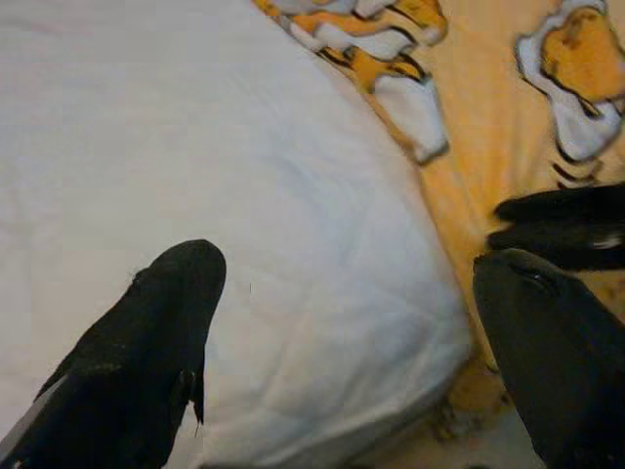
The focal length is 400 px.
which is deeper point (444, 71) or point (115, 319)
Point (444, 71)
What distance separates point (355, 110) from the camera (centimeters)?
38.7 centimetres
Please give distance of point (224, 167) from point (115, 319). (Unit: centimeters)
29.6 centimetres
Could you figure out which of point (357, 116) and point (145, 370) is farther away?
Point (357, 116)
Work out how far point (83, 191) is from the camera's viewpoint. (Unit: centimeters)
33.6 centimetres
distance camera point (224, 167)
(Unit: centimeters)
34.9 centimetres
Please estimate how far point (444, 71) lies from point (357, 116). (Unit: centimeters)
10.3 centimetres
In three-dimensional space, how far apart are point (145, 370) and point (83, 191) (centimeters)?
32.9 centimetres
